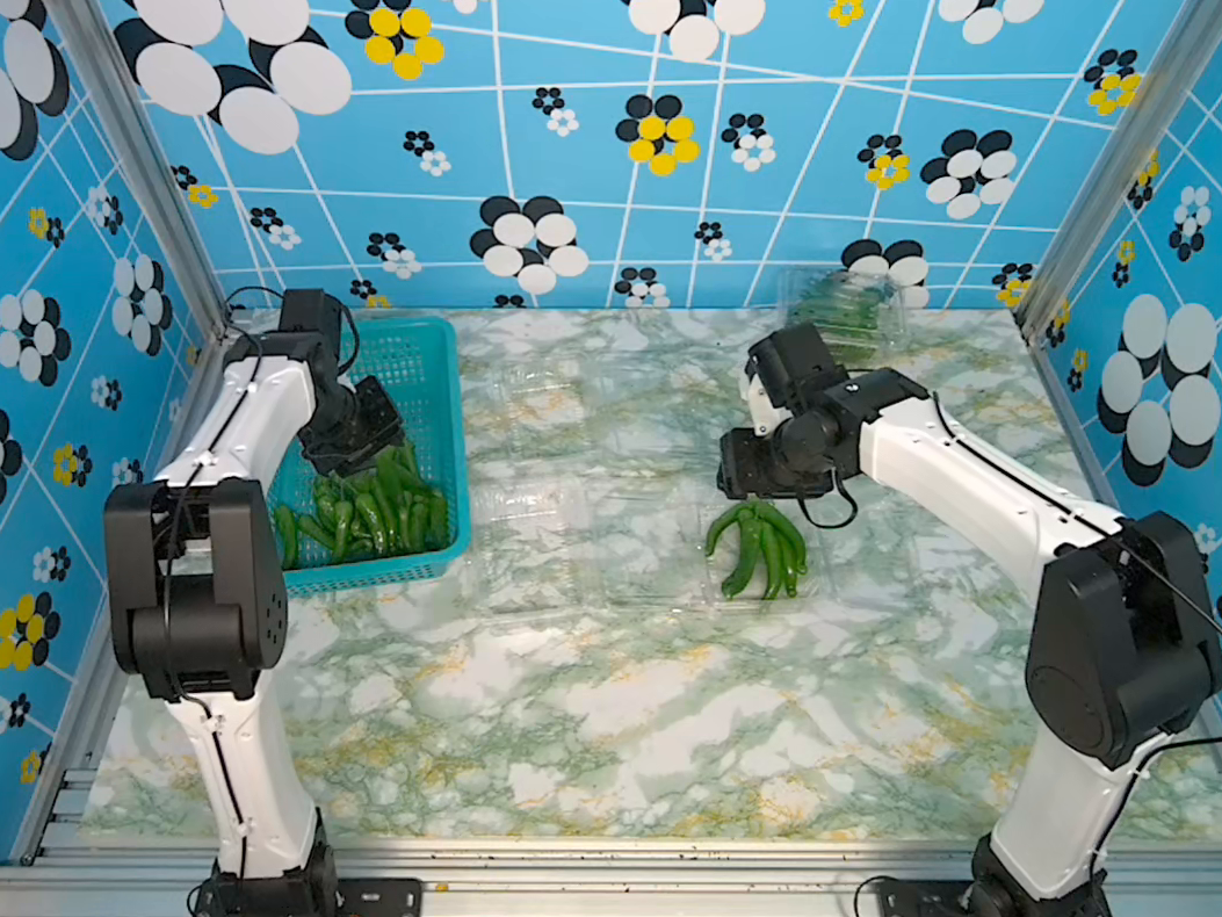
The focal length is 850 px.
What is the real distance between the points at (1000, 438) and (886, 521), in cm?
20.9
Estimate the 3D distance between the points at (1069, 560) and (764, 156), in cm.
70.2
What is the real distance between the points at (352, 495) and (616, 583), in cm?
31.6
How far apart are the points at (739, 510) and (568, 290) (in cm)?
42.8
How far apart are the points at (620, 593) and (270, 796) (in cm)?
44.5
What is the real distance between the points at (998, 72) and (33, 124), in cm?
104.6
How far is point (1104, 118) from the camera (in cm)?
101.9
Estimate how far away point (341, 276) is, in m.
1.219
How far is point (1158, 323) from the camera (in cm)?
100.6
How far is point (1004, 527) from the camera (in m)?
0.539
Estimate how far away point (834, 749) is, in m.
0.849
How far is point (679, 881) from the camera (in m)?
0.789
